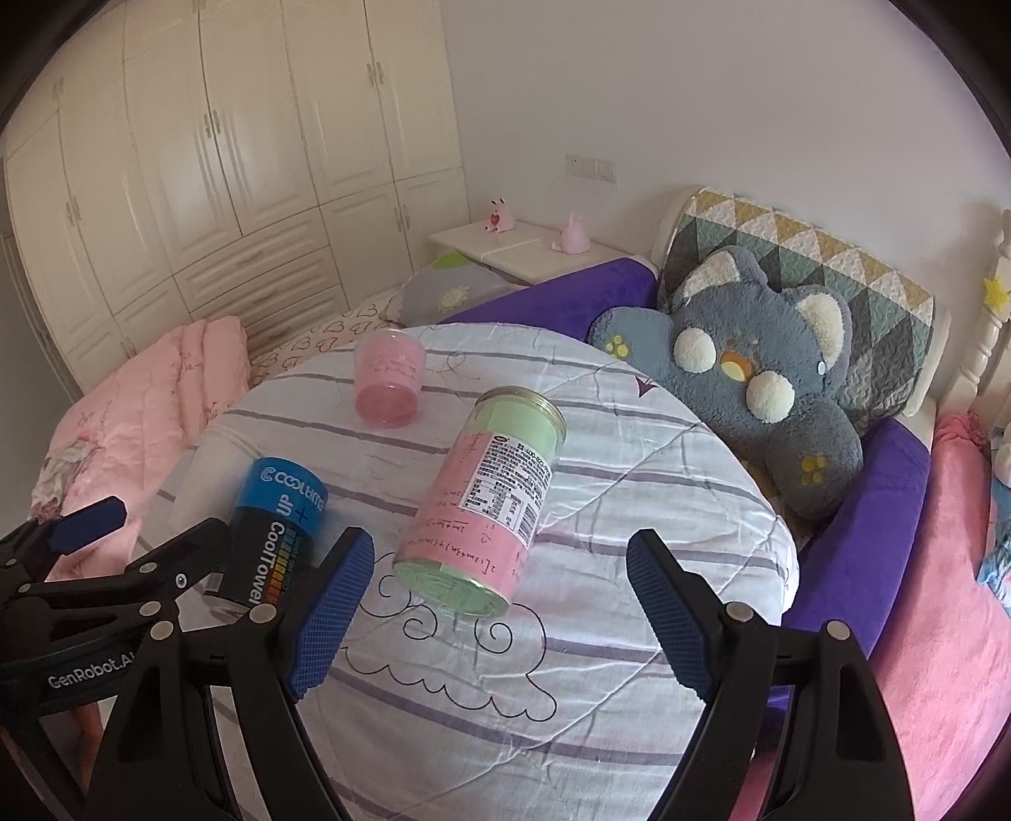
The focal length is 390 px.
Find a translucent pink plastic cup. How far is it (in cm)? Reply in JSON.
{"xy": [387, 357], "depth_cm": 31.2}
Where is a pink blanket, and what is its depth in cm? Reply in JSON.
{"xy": [184, 395], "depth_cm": 80.0}
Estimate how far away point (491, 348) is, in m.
0.398
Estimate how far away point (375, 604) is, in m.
0.217
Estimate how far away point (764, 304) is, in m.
0.568
